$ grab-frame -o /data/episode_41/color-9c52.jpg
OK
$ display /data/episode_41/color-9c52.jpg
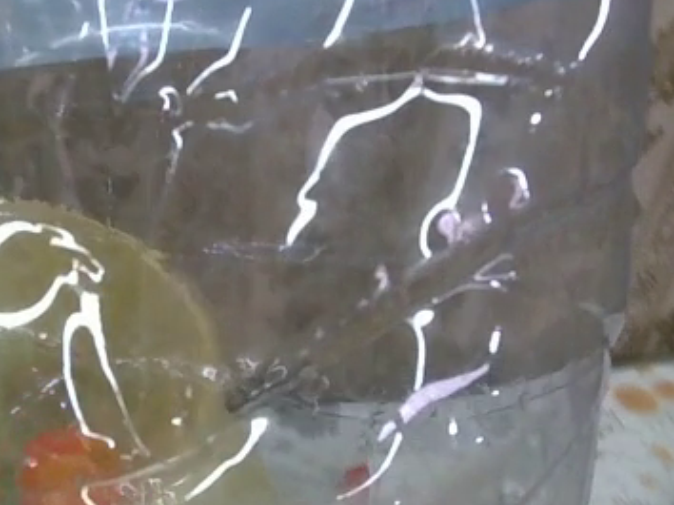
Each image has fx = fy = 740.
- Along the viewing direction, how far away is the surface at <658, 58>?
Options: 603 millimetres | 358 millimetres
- 603 millimetres
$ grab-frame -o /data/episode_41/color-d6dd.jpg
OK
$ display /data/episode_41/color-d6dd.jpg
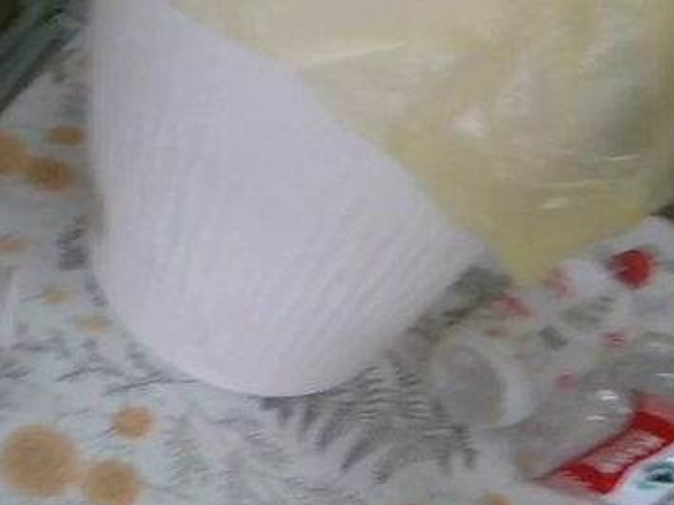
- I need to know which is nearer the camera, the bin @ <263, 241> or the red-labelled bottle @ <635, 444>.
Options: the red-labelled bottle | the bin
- the bin
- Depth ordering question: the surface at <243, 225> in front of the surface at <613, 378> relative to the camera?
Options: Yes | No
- Yes
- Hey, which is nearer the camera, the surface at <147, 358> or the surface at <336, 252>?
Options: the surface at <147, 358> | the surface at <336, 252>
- the surface at <336, 252>
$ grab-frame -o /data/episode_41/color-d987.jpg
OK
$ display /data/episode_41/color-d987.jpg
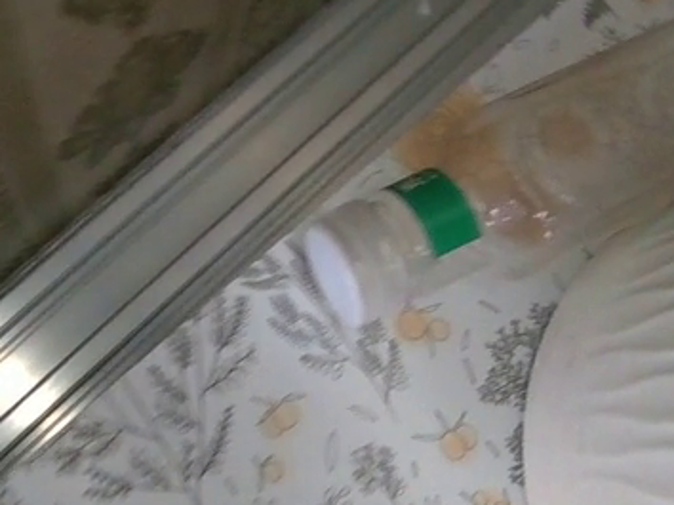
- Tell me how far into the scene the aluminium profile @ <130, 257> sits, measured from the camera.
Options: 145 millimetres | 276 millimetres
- 276 millimetres
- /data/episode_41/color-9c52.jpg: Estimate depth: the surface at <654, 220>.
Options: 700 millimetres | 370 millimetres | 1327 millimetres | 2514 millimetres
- 700 millimetres
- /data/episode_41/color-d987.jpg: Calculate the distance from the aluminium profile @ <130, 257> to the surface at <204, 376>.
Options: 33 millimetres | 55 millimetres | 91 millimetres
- 55 millimetres
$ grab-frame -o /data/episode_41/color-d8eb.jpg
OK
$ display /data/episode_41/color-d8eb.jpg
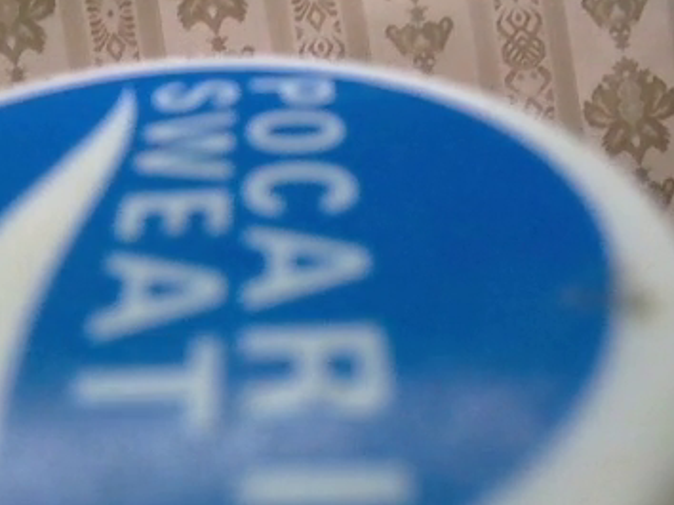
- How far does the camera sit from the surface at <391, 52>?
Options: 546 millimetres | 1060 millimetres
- 546 millimetres
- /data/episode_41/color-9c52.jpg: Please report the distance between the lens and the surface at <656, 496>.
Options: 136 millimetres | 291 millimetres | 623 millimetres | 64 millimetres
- 623 millimetres
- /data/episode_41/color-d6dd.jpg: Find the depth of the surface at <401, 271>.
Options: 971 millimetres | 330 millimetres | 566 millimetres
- 330 millimetres
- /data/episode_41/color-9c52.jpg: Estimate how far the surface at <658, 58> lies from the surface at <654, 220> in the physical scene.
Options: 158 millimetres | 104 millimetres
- 158 millimetres
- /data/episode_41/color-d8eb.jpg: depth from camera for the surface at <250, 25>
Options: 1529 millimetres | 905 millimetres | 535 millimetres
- 535 millimetres
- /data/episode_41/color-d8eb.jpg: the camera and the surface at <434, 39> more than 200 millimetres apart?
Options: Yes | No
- Yes
